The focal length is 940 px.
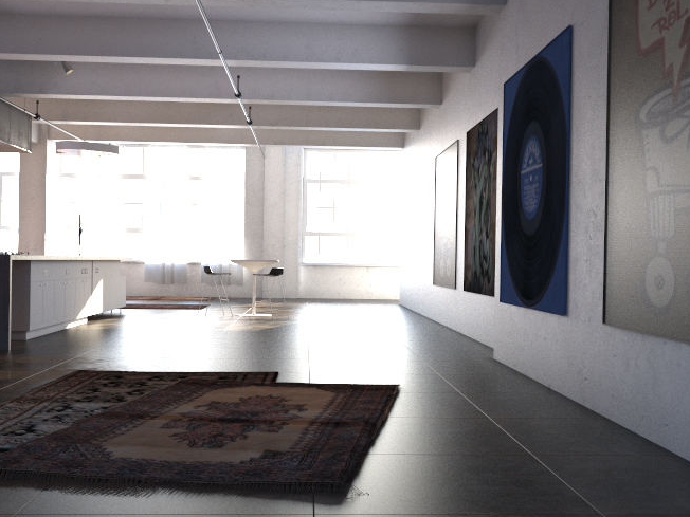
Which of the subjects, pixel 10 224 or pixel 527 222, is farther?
pixel 10 224

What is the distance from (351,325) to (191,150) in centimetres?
1079

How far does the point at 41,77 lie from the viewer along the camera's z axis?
14657mm

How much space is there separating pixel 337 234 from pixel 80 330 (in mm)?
11997

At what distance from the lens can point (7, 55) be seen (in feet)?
38.9

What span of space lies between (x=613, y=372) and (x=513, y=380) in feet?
6.48

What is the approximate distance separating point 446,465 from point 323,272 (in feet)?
62.8

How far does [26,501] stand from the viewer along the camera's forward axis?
3654 millimetres

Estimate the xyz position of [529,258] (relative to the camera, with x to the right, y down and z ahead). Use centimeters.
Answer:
(156, 0, 789)

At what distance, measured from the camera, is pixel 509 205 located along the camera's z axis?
8719 mm

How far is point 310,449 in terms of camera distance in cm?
459

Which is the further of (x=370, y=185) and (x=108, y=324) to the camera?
(x=370, y=185)

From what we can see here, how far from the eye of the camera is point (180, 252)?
23009mm

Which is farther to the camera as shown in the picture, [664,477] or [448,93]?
[448,93]

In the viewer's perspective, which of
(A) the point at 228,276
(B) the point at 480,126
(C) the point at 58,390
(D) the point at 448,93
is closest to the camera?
(C) the point at 58,390

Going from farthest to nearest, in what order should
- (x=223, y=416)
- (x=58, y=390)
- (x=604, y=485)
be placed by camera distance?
(x=58, y=390), (x=223, y=416), (x=604, y=485)

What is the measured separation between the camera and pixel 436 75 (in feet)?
48.9

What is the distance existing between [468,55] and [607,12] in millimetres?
6109

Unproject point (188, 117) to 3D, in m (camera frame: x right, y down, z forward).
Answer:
(-2.92, -2.63, 17.61)

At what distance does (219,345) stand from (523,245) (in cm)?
385

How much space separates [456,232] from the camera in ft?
43.2

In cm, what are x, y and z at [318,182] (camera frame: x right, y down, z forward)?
(-68, -191, 2360)

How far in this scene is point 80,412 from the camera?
560cm
